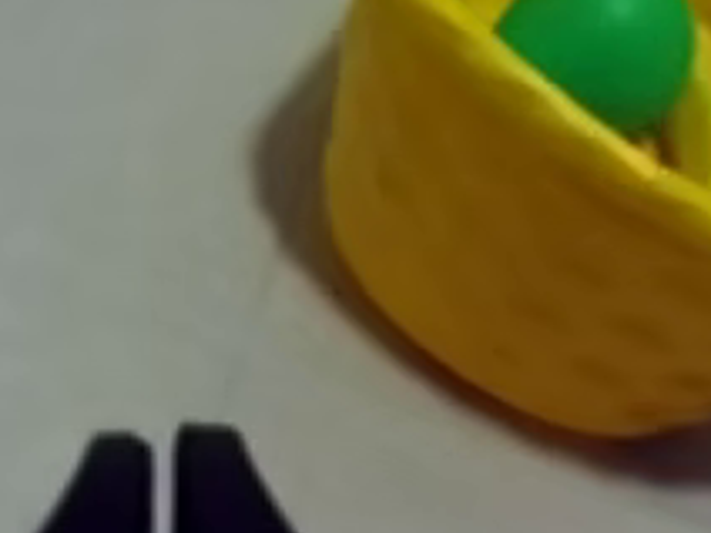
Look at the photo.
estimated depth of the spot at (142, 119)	38 cm
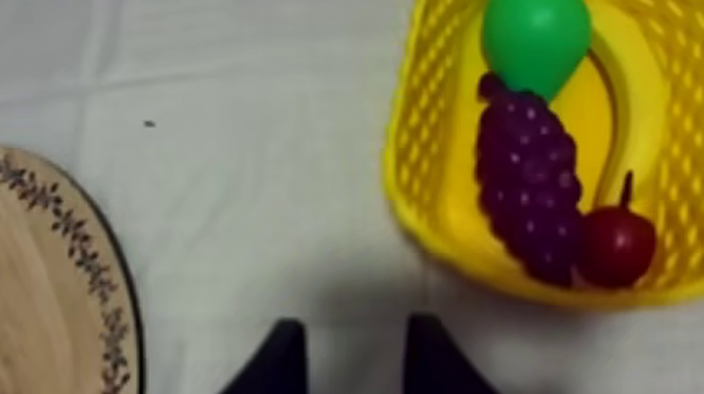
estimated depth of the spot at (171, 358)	36 cm
